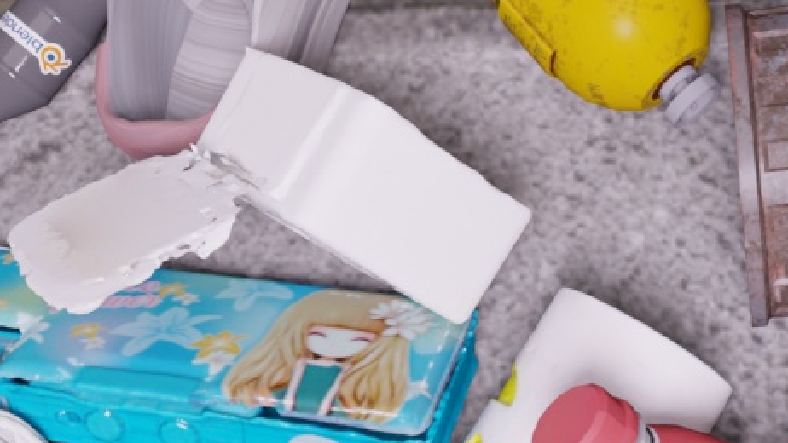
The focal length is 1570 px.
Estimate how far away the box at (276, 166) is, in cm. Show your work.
Opposite edges: (12, 228), (516, 244)
Physical size ≈ 18.8 cm
Apparent size = √((516 - 12)² + (244 - 228)²) = 504 px
Depth = focal length × physical size / apparent size = 1570 × 18.8 / 504 = 58.6 cm
